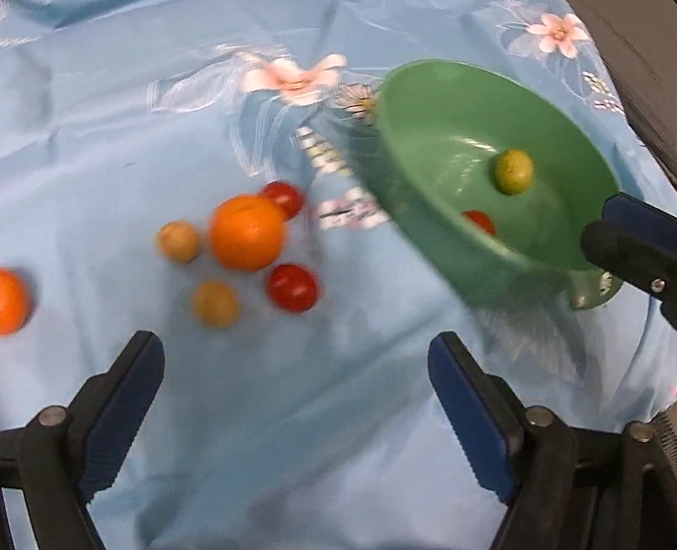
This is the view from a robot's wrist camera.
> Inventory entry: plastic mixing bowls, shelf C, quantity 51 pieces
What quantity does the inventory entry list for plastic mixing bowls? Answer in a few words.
51 pieces
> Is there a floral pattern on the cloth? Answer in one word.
Yes
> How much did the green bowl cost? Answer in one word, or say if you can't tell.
Unknown
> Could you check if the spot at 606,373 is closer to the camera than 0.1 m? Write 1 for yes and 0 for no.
0
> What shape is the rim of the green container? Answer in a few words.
Rounded, like an oval
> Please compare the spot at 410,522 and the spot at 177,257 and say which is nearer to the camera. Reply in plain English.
The spot at 410,522 is in front.
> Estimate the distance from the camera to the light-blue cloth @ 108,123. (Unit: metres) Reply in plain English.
The light-blue cloth @ 108,123 sits about 0.243 m away.
